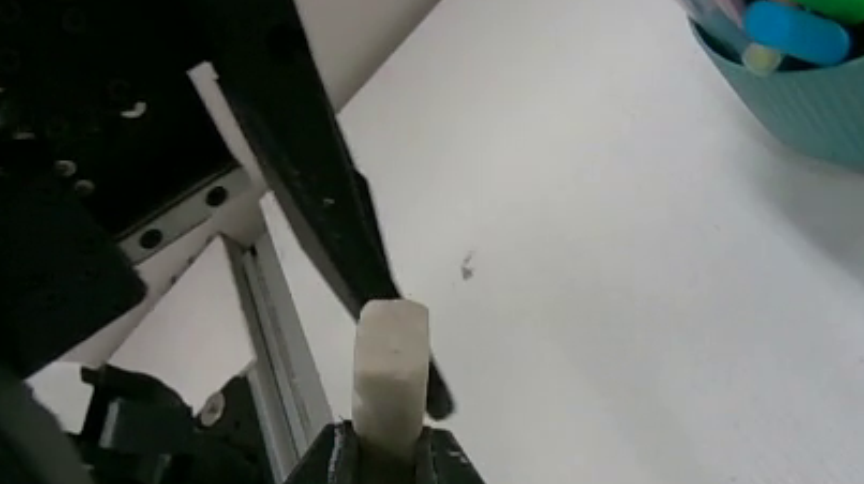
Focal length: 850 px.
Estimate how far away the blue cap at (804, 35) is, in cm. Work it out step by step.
Actual size ≈ 4.1 cm
Endpoints: (746, 14), (848, 52)
Apparent size = √((848 − 746)² + (52 − 14)²) = 109 px
Depth = focal length × actual size / apparent size = 850 × 4.1 / 109 = 32.0 cm
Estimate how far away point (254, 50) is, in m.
0.160
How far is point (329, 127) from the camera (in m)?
0.168
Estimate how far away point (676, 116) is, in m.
0.495
